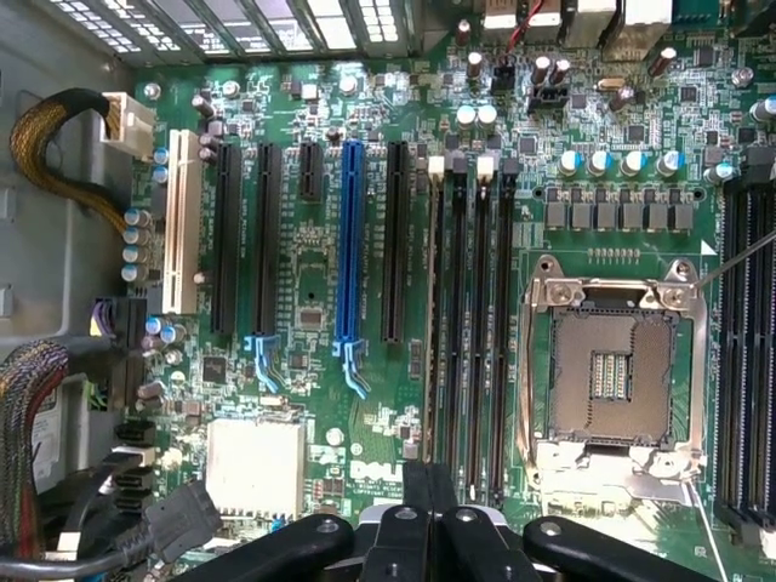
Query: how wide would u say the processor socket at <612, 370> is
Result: It's about 7.8 cm across.
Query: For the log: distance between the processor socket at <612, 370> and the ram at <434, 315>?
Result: It comes to 8.1 cm.
